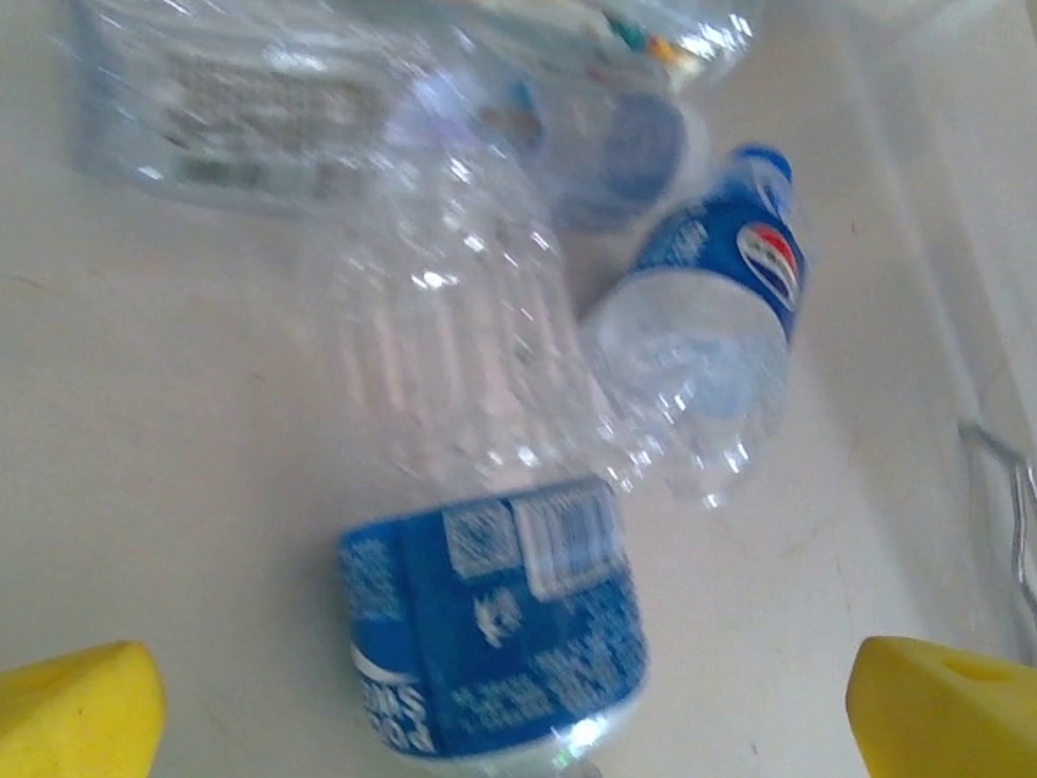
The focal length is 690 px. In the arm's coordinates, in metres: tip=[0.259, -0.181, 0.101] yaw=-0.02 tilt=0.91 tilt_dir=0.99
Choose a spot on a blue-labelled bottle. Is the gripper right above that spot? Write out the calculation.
Blue-labelled bottle: pixel (491, 614)
Going straight down, the gripper lands at: (353, 659)
Offset right in the picture ~ 0.016 m
Offset up in the picture ~ 0.008 m
Picture right, in the arm's axes = (cos(yaw), sin(yaw)) = (cos(-0.02), sin(-0.02)) = (1.000, -0.020)
Picture up, in the arm's axes = (-sin(yaw), cos(yaw)) = (0.020, 1.000)
Move = offset right * picture right + offset up * picture up = 0.016 * (1.000, -0.020) + 0.008 * (0.020, 1.000) = (0.016, 0.008) m
New position = tip + move = (0.259, -0.181) + (0.016, 0.008) = (0.275, -0.173) m
Distance to move = sqrt(0.016**2 + 0.008**2) = 0.018 m
Lined up (within 0.02 m)? 0.018 < 0.02, so yes
